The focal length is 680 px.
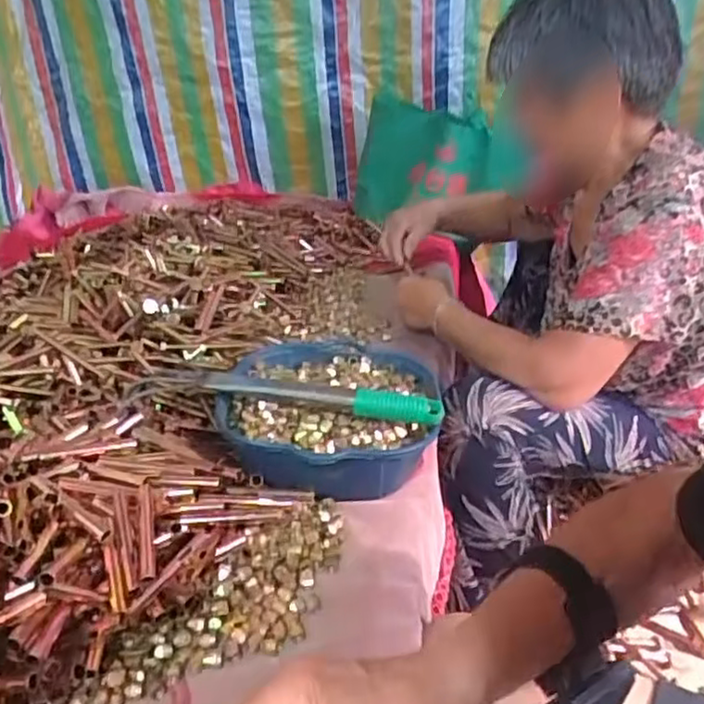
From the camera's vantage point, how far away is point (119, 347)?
0.867 m

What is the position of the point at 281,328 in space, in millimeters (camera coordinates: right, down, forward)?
(-107, -36, 1022)

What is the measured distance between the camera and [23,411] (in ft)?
2.497

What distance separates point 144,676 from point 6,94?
4.277 feet

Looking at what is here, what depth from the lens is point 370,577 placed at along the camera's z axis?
0.576 meters

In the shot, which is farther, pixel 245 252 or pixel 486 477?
pixel 245 252

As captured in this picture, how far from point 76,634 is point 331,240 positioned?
3.236 feet

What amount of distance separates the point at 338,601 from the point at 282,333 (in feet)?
1.798

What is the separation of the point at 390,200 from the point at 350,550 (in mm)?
994

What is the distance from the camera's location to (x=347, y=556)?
59.9 centimetres

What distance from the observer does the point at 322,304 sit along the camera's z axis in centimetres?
113.0

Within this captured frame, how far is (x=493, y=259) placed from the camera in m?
1.587

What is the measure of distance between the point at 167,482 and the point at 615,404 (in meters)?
0.611

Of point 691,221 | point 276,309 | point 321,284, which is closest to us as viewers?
point 691,221

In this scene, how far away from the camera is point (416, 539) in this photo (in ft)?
2.016

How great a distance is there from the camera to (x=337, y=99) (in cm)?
159.0

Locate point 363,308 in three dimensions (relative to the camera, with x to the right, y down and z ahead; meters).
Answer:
(0.019, -0.072, 1.105)

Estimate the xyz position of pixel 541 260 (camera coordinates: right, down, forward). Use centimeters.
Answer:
(39.4, -19.0, 140.4)

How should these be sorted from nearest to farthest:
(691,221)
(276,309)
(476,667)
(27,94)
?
(476,667) → (691,221) → (276,309) → (27,94)

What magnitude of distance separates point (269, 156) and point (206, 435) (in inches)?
41.00

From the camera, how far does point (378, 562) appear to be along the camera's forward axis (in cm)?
59.1

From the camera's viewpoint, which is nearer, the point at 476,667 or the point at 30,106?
the point at 476,667

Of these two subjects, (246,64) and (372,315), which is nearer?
(372,315)
